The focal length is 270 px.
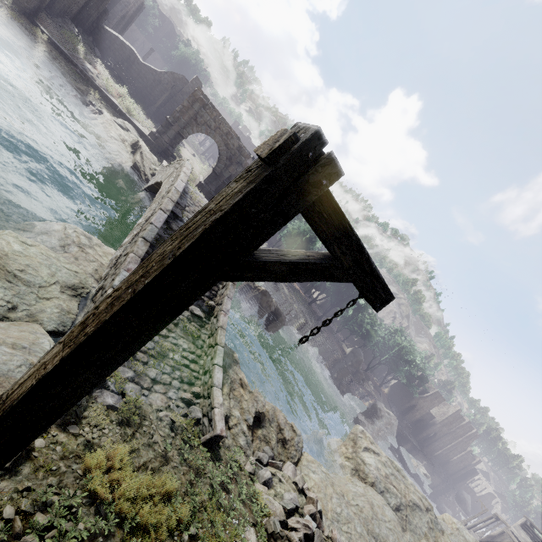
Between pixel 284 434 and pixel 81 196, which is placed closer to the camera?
pixel 284 434

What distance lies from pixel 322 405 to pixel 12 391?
2662cm

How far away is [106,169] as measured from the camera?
15969mm

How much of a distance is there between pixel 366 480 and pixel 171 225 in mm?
16418

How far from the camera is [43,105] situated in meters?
15.9

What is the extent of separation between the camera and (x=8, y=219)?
841cm

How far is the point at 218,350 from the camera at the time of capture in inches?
352

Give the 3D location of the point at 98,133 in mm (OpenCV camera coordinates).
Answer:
(-11308, -9030, 17781)

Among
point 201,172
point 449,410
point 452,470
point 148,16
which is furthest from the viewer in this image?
point 452,470

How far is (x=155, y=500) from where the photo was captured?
467 centimetres

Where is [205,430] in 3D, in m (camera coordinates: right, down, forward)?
(-1.74, 4.24, 7.20)

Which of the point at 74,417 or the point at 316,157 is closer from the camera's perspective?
the point at 316,157

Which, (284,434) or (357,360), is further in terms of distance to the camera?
(357,360)

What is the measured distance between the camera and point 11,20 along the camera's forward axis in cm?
1686

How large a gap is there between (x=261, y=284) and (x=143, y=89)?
25661 millimetres

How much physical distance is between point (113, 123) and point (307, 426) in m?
25.7

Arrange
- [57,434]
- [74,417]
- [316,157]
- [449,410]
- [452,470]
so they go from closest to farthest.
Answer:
[316,157] → [57,434] → [74,417] → [449,410] → [452,470]

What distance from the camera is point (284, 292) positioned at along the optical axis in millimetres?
35594

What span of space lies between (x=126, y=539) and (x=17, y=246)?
6264 millimetres

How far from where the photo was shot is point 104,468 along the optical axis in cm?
430

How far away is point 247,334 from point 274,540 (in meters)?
13.9

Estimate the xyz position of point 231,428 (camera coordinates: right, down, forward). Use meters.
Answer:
(-1.28, 5.13, 8.80)

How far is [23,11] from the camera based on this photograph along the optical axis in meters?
17.9
